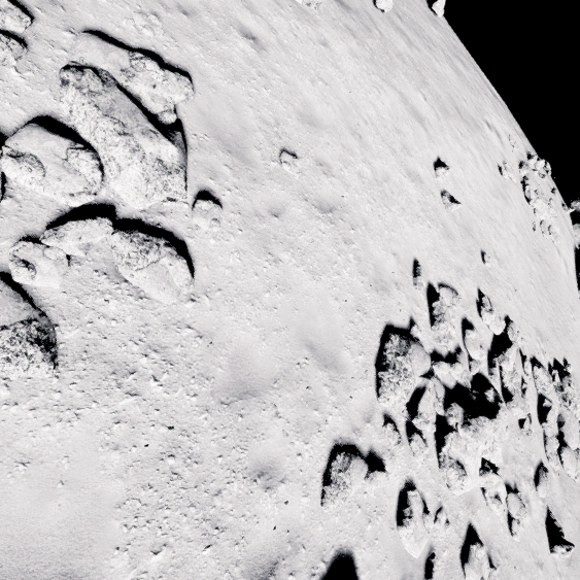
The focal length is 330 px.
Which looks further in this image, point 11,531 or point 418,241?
point 418,241

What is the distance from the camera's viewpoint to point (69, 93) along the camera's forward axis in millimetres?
3848

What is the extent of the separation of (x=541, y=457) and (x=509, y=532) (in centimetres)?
354

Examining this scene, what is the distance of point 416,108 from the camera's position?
11.4 m

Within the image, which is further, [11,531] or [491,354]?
[491,354]

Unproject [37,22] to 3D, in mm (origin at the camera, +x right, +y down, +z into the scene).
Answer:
(-3372, -3580, 4233)

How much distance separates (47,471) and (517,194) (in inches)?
789

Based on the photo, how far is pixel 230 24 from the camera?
6683mm

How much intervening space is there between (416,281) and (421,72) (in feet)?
31.3

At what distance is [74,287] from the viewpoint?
373 centimetres

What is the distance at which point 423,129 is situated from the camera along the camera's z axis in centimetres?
1140

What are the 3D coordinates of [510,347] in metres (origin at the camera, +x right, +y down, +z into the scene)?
(6.82, 1.77, 10.34)

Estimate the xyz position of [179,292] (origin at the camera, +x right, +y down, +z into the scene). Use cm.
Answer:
(-148, 2, 441)

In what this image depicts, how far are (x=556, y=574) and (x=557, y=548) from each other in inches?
28.4

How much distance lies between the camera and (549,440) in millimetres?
11291

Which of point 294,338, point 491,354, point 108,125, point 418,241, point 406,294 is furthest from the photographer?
point 491,354

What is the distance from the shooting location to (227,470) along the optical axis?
14.1 feet

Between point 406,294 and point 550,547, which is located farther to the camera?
point 550,547

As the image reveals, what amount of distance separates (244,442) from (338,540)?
2258mm

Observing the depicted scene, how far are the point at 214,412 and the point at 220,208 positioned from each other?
3.00 meters

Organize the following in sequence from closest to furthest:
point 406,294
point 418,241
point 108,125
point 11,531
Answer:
point 11,531 < point 108,125 < point 406,294 < point 418,241

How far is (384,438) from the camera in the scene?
6364 millimetres

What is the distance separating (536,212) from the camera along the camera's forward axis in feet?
56.9
